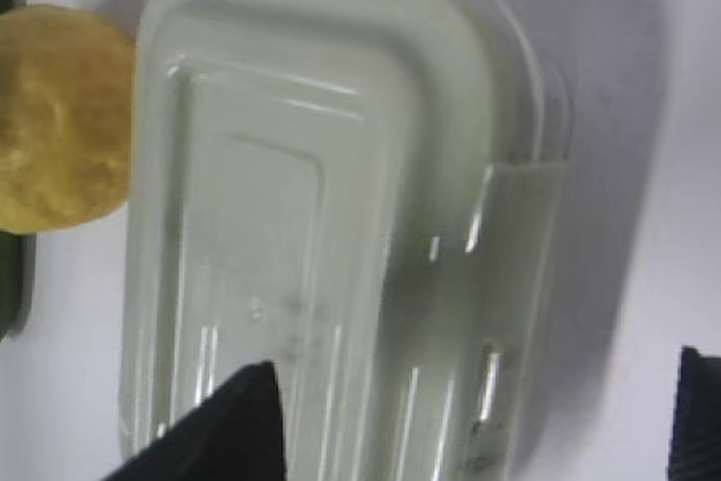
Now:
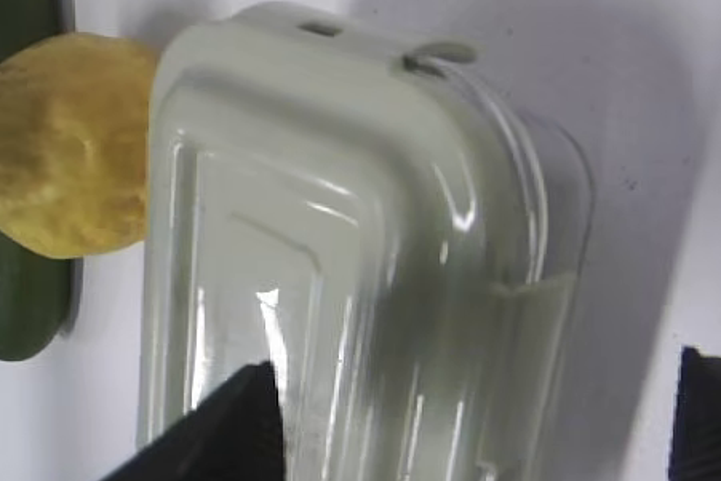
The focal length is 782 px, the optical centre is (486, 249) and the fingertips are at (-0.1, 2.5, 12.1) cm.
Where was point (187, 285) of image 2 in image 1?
[181, 216]
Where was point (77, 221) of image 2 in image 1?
[44, 190]
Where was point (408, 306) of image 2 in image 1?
[416, 193]
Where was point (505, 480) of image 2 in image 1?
[508, 360]
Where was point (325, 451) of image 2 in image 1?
[331, 357]
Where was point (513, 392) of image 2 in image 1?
[516, 274]
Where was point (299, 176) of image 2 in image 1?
[305, 83]
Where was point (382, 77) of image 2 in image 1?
out of view
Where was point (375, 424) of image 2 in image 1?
[384, 314]
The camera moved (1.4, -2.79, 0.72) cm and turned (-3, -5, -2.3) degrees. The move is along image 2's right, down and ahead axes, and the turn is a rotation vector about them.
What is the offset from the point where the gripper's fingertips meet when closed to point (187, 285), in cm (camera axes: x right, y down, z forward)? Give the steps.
Match in image 1: (181, 216)
Lens distortion: small
Corrected for the turn = (181, 216) rotated by (3, 5, 2.3) degrees = (259, 166)
Parallax in y = 166 - 285 = -119 px
Pixels from centre = 166 - 249 = -83 px
Depth = (focal length * move down - pixels from centre * move ahead) / parallax = (782 * (-2.79) - (-83) * 0.72) / (-119) = (-2181.78 - (-59.76)) / (-119) = -2122.02 / (-119) = 17.8 cm
Right of the camera = (x - centre x) * depth / focal length = (187 - 486) * 17.8 / 782 = -6.8 cm
Down from the camera = (y - centre y) * depth / focal length = (285 - 249) * 17.8 / 782 = 0.8 cm
Offset = (right, down, depth) - fingertips = (-6.8, 0.8, 17.8) - (-0.1, 2.5, 12.1) = (-6.7, -1.7, 5.7) cm
Would closing now pinch that exact spot? no
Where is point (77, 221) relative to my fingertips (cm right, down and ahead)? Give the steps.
Match in image 1: (44, 190)
Lens distortion: small
Corrected for the turn = (44, 190) rotated by (3, 5, 2.3) degrees = (131, 136)
Parallax in y = 136 - 221 = -85 px
Pixels from centre = 136 - 249 = -113 px
Depth = (focal length * move down - pixels from centre * move ahead) / parallax = (782 * (-2.79) - (-113) * 0.72) / (-85) = (-2181.78 - (-81.36)) / (-85) = -2100.42 / (-85) = 24.7 cm
Right of the camera = (x - centre x) * depth / focal length = (77 - 486) * 24.7 / 782 = -12.9 cm
Down from the camera = (y - centre y) * depth / focal length = (221 - 249) * 24.7 / 782 = -0.9 cm
Offset = (right, down, depth) - fingertips = (-12.9, -0.9, 24.7) - (-0.1, 2.5, 12.1) = (-12.8, -3.4, 12.6) cm
Would closing now pinch that exact spot? no
